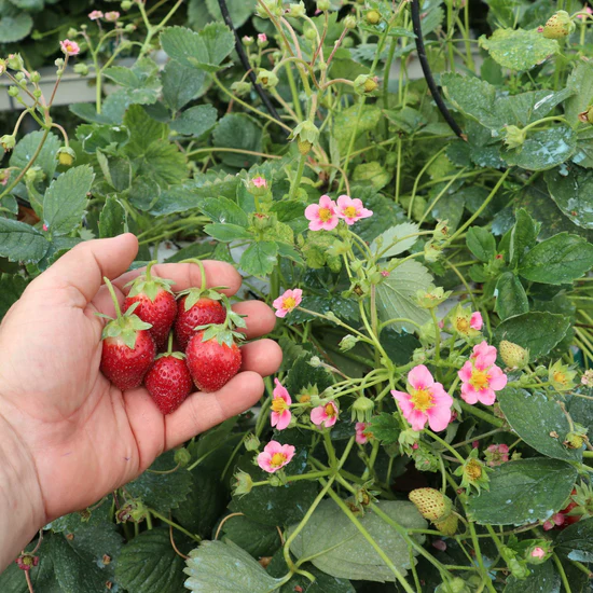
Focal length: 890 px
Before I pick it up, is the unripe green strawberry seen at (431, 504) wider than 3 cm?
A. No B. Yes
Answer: A.
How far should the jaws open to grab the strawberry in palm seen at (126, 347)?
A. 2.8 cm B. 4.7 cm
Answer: A.
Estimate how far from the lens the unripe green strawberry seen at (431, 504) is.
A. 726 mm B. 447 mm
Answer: B.
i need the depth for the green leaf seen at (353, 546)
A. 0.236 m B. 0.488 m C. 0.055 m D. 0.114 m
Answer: B.
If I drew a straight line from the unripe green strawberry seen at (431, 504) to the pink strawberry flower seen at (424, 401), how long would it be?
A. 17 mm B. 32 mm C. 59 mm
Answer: C.
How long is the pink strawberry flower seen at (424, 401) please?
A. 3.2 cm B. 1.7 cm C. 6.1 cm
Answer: A.
